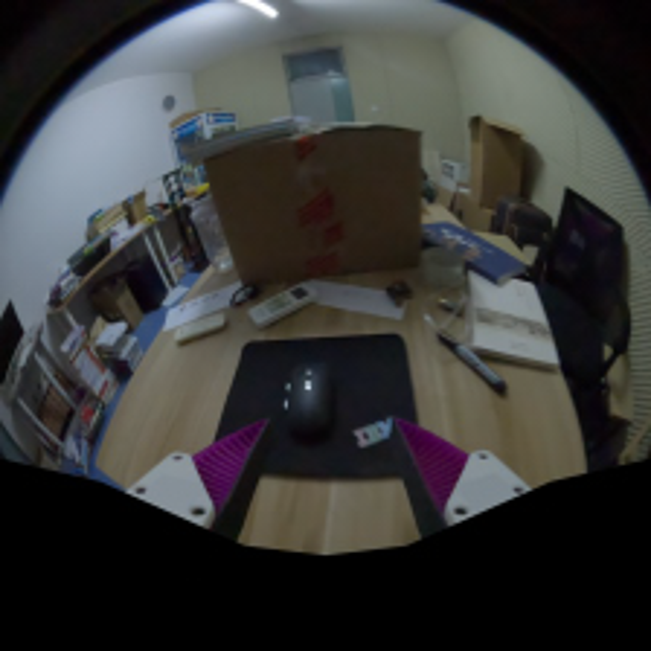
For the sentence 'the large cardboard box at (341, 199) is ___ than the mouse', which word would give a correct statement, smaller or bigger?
Bigger

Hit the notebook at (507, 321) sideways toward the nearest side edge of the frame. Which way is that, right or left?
Right

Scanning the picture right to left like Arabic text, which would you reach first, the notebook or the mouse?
The notebook

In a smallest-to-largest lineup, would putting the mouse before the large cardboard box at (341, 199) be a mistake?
No

